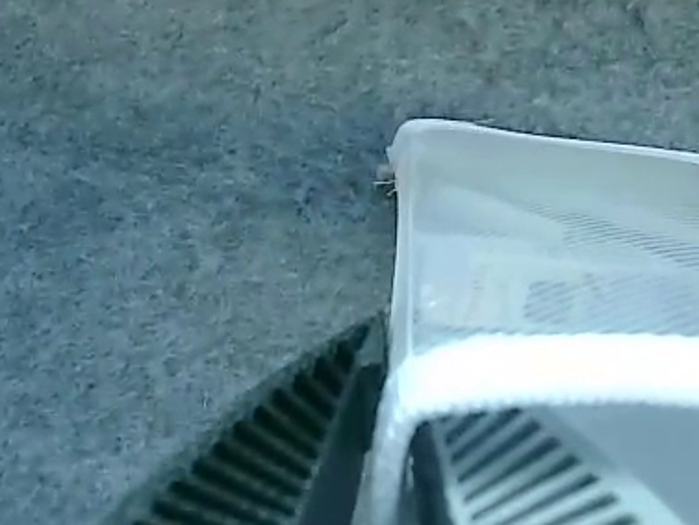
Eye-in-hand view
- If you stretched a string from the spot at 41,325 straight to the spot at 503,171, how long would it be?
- The 3D distance between the spot at 41,325 and the spot at 503,171 comes to 159 millimetres.
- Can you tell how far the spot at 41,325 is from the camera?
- From the look of it, the spot at 41,325 is 285 millimetres from the camera.
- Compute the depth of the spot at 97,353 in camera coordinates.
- The spot at 97,353 lies at roughly 282 millimetres from the camera.
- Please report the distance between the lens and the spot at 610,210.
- The estimated depth of the spot at 610,210 from the camera is 252 millimetres.
